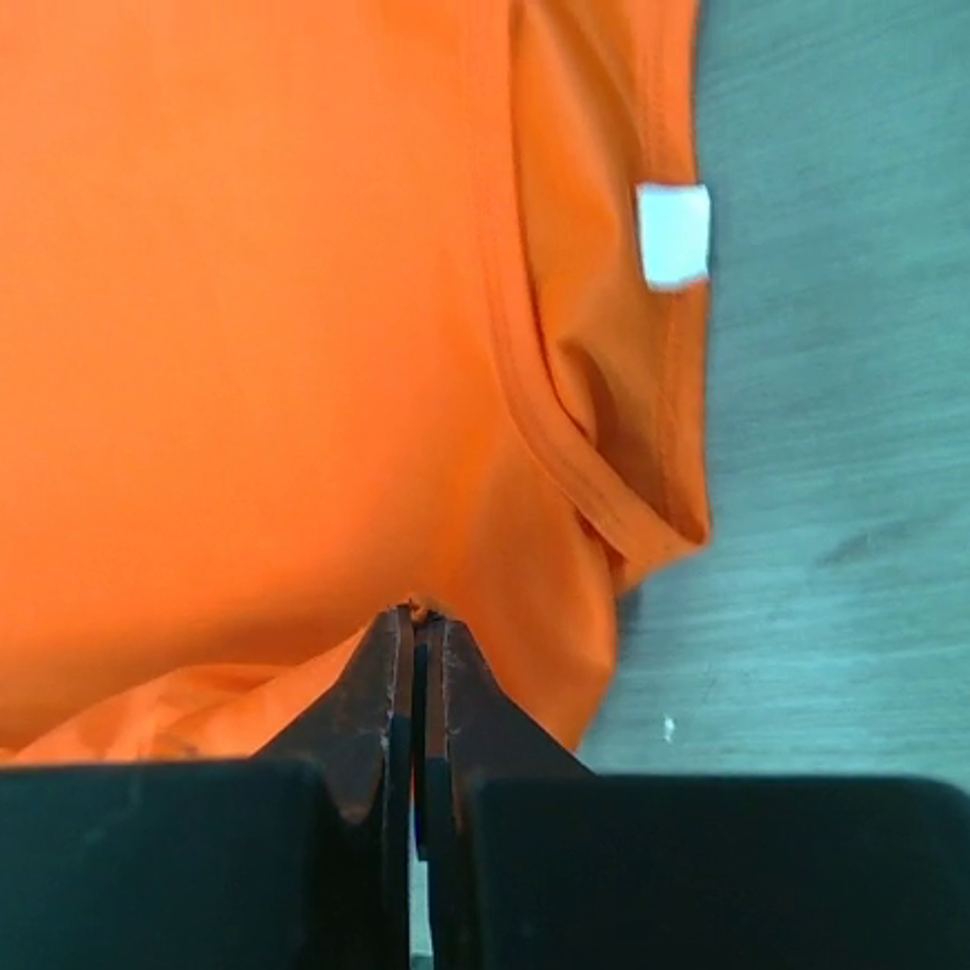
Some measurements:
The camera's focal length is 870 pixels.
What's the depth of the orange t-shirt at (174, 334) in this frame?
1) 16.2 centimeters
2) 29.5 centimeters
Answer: 2
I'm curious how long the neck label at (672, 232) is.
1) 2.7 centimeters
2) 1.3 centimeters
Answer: 1
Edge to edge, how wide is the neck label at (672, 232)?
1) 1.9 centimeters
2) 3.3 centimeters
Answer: 1
